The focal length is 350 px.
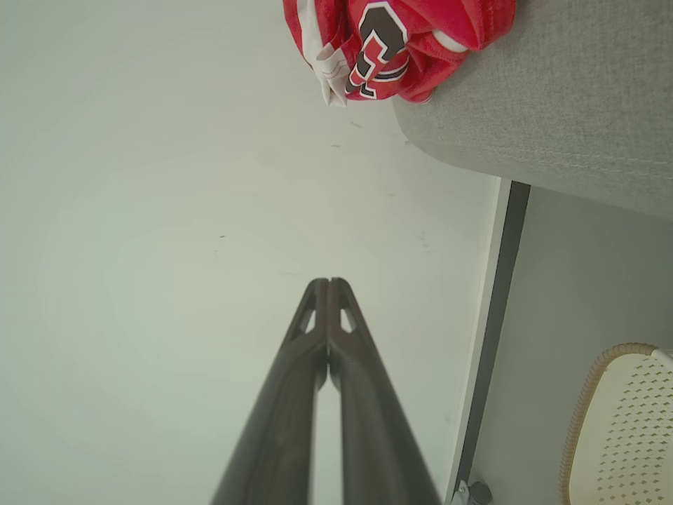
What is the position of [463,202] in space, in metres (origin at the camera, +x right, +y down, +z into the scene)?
(0.241, -0.095, 0.645)

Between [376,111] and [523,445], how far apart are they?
29.26 inches

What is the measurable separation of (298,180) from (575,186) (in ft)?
1.49

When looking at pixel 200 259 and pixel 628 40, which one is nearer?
pixel 628 40

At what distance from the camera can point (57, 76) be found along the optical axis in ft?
1.65

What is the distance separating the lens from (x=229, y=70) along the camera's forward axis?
53.3cm

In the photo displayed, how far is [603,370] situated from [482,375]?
479mm

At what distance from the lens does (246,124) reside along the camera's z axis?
563 millimetres

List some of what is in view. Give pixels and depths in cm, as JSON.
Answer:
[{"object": "seat", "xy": [608, 120], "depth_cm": 14.8}, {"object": "clothing", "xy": [398, 41], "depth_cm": 22.0}]

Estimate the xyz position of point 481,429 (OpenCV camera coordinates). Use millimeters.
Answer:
(383, 466, 844)

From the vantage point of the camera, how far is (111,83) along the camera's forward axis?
1.701ft

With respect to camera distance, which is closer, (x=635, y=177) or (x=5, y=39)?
(x=635, y=177)

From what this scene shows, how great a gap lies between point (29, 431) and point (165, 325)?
45.2 cm

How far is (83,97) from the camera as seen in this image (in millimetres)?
519

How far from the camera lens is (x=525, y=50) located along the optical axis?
0.586 feet

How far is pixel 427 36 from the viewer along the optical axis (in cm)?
21.5

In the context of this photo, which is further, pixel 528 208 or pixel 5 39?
pixel 528 208

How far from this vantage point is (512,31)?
183 millimetres
